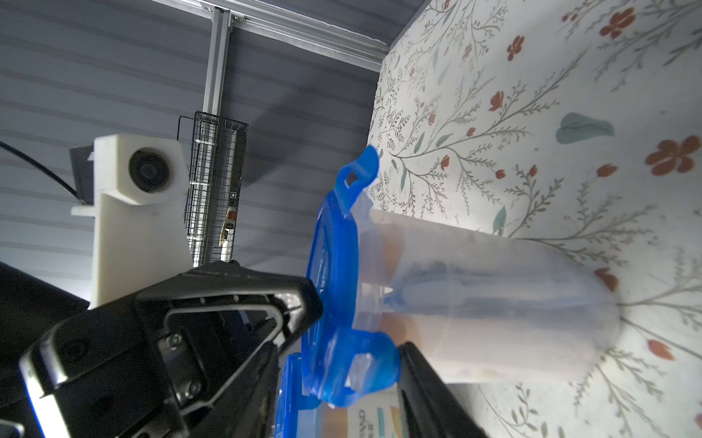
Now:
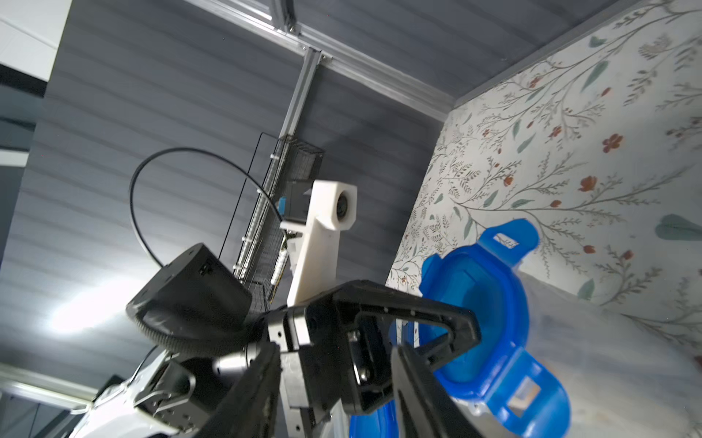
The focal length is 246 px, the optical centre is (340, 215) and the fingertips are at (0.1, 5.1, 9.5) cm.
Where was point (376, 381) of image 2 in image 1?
[206, 394]
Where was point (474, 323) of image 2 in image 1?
[308, 295]
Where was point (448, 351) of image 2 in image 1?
[281, 336]
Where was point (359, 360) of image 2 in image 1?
[183, 373]
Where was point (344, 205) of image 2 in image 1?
[160, 170]
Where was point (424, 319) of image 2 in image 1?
[250, 304]
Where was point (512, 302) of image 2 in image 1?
[343, 254]
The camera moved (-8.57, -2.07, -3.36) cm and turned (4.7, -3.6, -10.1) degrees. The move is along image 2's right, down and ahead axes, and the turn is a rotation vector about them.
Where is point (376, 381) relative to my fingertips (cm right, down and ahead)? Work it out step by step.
Match in image 1: (206, 394)
Lens distortion: small
Corrected for the turn = (206, 394) rotated by (-4.7, 3.6, 10.1) degrees = (187, 393)
Disparity in x = 187 - 376 = -189 px
Pixels from centre = 187 - 340 = -153 px
Depth = (focal length * move right - pixels from centre * move ahead) / disparity = (246 * (-8.57) - (-153) * (-3.36)) / (-189) = (-2108.22 - 514.08) / (-189) = -2622.3 / (-189) = 13.9 cm
Right of the camera ≈ 2.0 cm
Down from the camera ≈ 8.8 cm
From the fingertips = (right, down, depth) - fingertips = (2.0, 8.8, 13.9) - (0.1, 5.1, 9.5) = (1.9, 3.7, 4.4) cm
Between the fingers? no
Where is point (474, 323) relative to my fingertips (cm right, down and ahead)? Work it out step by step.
Match in image 1: (308, 295)
Lens distortion: small
Corrected for the turn = (308, 295) rotated by (-4.7, 3.6, 10.1) degrees = (307, 311)
Disparity in x = 307 - 474 = -167 px
Pixels from centre = 307 - 340 = -33 px
Depth = (focal length * move right - pixels from centre * move ahead) / disparity = (246 * (-8.57) - (-33) * (-3.36)) / (-167) = (-2108.22 - 110.88) / (-167) = -2219.1 / (-167) = 13.3 cm
Right of the camera ≈ 7.3 cm
Down from the camera ≈ 5.5 cm
From the fingertips = (right, down, depth) - fingertips = (7.3, 5.5, 13.3) - (0.1, 5.1, 9.5) = (7.2, 0.4, 3.8) cm
Between the fingers? no
